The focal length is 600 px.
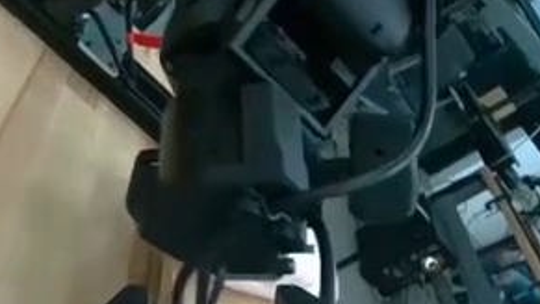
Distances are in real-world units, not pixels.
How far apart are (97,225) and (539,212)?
3.721 m

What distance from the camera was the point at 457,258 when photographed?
3.503 metres

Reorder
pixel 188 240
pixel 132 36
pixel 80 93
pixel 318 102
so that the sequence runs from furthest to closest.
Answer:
pixel 132 36
pixel 80 93
pixel 318 102
pixel 188 240

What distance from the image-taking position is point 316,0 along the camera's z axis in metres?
0.275

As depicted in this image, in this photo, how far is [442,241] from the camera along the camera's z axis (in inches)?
138.94

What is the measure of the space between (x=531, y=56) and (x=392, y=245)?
7.083ft

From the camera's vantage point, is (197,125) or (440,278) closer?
(197,125)

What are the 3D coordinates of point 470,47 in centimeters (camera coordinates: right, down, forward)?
(147.4, -77.3, 492.6)

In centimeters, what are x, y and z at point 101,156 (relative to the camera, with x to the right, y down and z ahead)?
(-15.2, 0.4, 53.1)

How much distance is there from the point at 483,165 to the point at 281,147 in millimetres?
3870

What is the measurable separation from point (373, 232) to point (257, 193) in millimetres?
3559

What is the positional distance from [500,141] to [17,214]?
156.88 inches

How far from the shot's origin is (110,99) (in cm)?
60.0

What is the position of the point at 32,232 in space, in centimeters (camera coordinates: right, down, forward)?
(-16.7, 5.6, 40.3)

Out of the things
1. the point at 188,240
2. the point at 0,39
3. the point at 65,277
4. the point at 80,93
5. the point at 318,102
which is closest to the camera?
the point at 188,240

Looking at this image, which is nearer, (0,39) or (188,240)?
(188,240)

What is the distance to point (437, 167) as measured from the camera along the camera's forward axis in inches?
170.59

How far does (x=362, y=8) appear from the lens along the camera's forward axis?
0.920 ft

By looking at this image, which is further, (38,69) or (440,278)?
(440,278)

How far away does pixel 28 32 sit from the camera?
1.791 ft

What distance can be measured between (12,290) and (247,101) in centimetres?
20.5

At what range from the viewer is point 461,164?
13.805 feet

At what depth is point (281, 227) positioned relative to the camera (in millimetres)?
268
